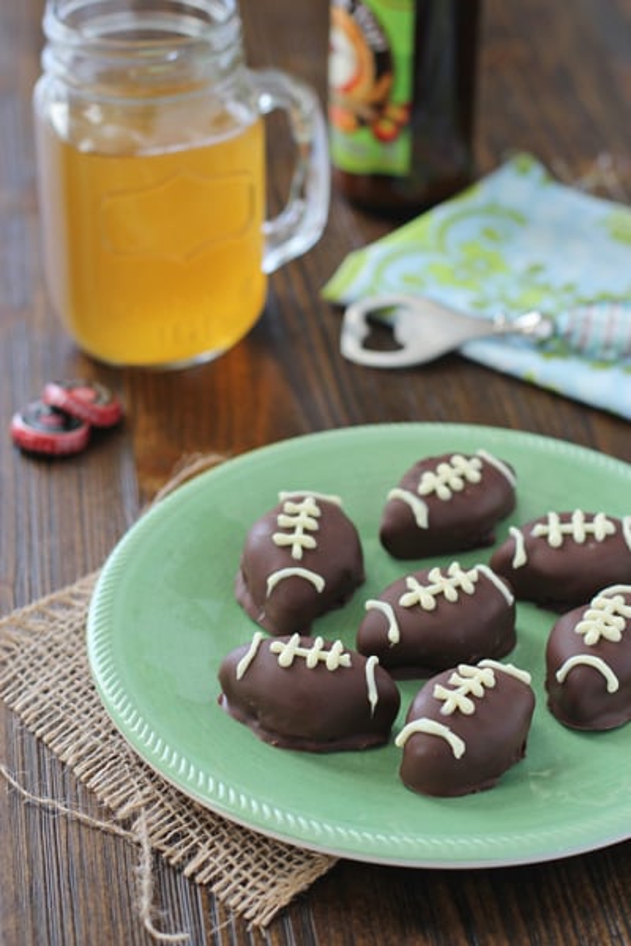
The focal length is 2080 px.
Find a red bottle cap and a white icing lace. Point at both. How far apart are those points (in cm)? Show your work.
Red bottle cap: pixel (84, 401), depth ≈ 75.1 cm
White icing lace: pixel (439, 587), depth ≈ 61.5 cm
Difference across the image ≈ 13.4 cm
Depth difference = 75.1 − 61.5 = 13.6 cm
Straight-line distance = √(difference across the image² + depth difference²) = √(13.4² + 13.6²) = 19.1 cm
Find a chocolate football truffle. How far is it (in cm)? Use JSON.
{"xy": [308, 694], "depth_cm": 58.0}
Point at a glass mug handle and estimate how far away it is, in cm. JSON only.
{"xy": [305, 171], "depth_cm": 80.3}
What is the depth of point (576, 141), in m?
0.965
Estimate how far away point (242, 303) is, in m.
0.780
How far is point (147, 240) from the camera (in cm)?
73.8
